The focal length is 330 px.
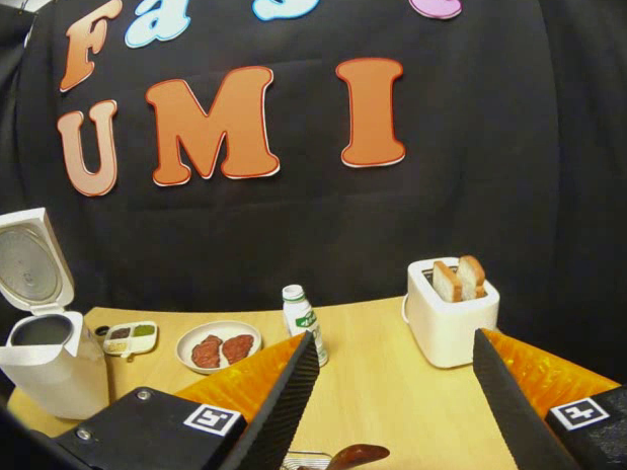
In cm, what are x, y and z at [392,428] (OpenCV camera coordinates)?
(9.6, 34.0, 40.6)

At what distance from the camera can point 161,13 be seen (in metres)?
0.676

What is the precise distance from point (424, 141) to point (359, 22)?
0.405m

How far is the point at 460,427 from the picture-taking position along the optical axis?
37.4cm

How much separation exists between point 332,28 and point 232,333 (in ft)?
2.892

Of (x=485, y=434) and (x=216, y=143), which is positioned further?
(x=216, y=143)

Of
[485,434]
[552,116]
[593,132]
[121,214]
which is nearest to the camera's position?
[485,434]

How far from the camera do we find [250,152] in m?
0.795

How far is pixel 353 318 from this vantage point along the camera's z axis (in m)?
0.755

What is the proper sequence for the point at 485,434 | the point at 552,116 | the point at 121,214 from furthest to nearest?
the point at 121,214 > the point at 552,116 > the point at 485,434

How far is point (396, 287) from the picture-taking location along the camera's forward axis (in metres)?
0.898

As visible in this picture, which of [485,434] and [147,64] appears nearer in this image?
[485,434]

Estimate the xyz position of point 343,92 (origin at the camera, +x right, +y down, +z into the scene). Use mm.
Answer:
(63, -397, 735)

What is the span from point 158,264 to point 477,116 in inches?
40.87

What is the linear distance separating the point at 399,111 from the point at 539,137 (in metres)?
0.433

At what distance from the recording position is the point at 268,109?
75.9 centimetres

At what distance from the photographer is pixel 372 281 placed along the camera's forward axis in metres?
0.896

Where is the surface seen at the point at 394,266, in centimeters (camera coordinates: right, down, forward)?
(22.0, 10.3, 87.8)

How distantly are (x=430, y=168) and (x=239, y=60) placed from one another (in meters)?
0.603

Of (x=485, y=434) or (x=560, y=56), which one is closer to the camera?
(x=485, y=434)

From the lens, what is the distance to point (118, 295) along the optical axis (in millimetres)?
991

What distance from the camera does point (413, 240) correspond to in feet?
2.793

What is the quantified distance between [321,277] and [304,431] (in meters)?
0.520
